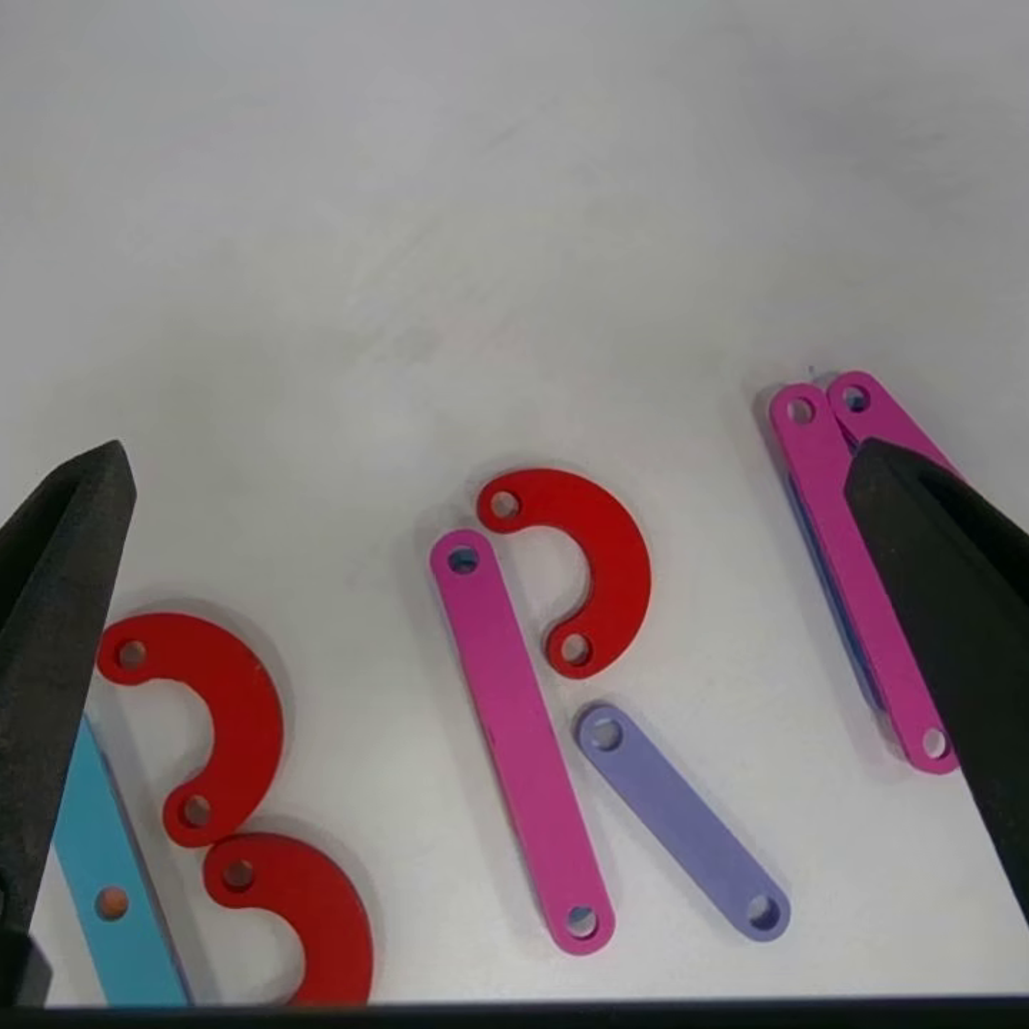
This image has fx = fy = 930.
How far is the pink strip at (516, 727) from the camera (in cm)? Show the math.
True size ≈ 13.1 cm
Opposite edges: (452, 531), (590, 952)
Size in pixels = √((590 − 452)² + (952 − 531)²) = 443 px
Distance = focal length × true size ÷ size in pixels = 930 × 13.1 ÷ 443 = 27.5 cm
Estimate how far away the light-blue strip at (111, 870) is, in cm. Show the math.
True size ≈ 2.1 cm
Opposite edges: (68, 886), (140, 860)
Size in pixels = √((140 − 68)² + (886 − 860)²) = 77 px
Distance = focal length × true size ÷ size in pixels = 930 × 2.1 ÷ 77 = 25.4 cm
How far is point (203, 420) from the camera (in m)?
0.300
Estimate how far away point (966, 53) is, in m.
0.342
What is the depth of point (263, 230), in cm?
31.3
